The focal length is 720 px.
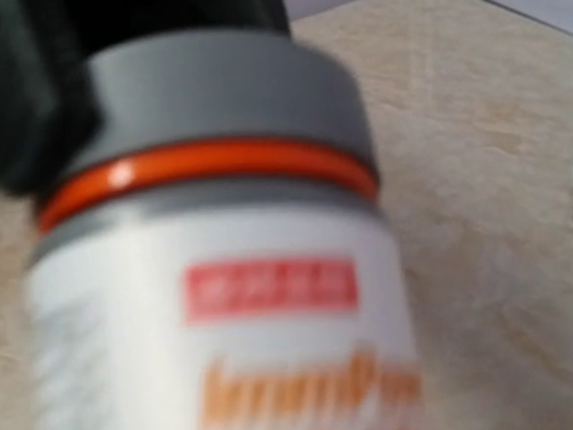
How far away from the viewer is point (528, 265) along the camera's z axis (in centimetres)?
43.5

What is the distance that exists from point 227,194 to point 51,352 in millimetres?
28

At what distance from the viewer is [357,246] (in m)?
0.083

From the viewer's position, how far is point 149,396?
2.86 inches

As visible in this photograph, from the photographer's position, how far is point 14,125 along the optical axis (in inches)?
3.40

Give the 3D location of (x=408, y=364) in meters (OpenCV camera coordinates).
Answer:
(0.015, 0.018, 0.084)

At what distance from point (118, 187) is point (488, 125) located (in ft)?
1.726

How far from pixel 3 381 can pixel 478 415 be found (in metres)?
0.273

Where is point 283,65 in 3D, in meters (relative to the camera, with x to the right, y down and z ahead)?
(0.000, -0.018, 0.087)

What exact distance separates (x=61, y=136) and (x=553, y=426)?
1.055 ft

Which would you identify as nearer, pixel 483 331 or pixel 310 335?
pixel 310 335

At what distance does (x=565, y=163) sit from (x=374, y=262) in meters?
0.474

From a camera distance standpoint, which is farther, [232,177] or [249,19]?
[249,19]

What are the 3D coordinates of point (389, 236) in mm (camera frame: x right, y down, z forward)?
(13, 3, 91)

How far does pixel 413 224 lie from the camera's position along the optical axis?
1.577ft

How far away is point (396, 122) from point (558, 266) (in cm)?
20.7

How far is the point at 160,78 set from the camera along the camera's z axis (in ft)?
0.273

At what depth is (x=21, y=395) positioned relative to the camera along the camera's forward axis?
0.396 m

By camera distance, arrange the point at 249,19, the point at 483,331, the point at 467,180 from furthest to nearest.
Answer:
the point at 467,180, the point at 483,331, the point at 249,19

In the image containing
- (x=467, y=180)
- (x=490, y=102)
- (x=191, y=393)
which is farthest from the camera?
(x=490, y=102)

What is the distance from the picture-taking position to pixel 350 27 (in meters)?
0.760

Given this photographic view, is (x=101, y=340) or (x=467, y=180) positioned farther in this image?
(x=467, y=180)

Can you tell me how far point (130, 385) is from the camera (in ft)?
0.241
